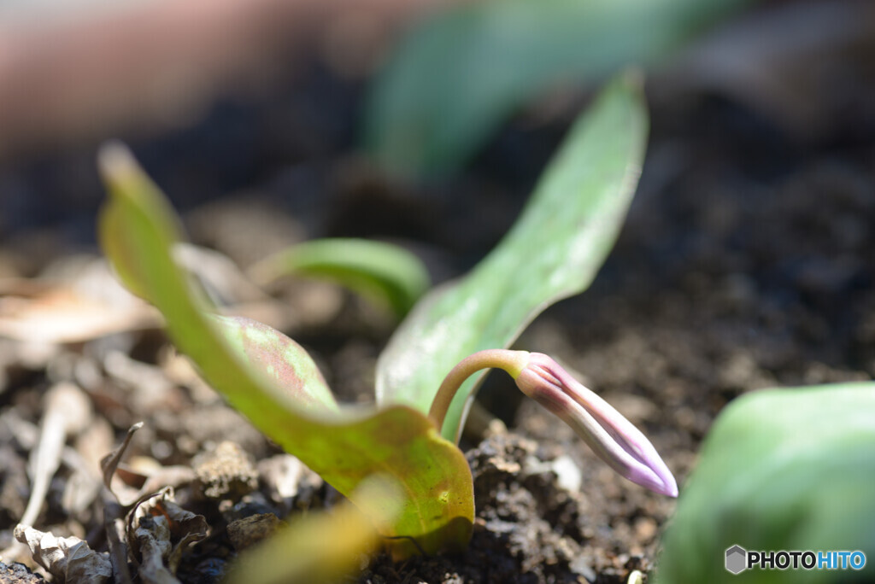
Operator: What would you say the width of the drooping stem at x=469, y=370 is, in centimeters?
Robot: About 0.3 centimeters across.
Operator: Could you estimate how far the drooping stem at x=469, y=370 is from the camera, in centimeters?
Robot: I'd say 16.3 centimeters.
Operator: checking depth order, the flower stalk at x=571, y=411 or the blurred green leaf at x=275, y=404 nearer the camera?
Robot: That's the blurred green leaf.
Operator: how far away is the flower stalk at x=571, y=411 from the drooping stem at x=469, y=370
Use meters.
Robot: The distance is about 0.019 meters.
